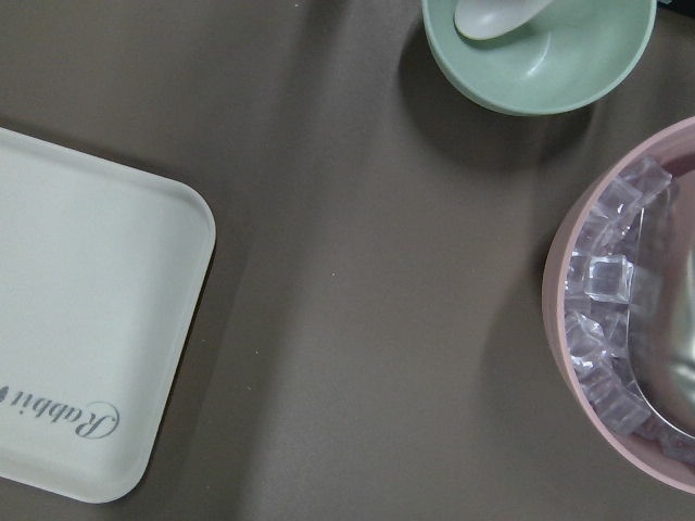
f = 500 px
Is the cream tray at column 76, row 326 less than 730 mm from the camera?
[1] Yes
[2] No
[1] Yes
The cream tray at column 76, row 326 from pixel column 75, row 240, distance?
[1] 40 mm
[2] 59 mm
[2] 59 mm
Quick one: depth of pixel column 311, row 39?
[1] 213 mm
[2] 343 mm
[2] 343 mm
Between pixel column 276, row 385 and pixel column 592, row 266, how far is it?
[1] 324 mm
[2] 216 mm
[2] 216 mm
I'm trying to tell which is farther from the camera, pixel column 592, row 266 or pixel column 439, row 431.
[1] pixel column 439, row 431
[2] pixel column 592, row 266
[1] pixel column 439, row 431
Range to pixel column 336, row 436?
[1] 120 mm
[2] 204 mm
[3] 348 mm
[3] 348 mm
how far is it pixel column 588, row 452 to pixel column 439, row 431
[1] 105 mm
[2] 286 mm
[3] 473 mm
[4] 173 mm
[1] 105 mm
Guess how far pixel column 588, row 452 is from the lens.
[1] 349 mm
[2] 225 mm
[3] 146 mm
[1] 349 mm
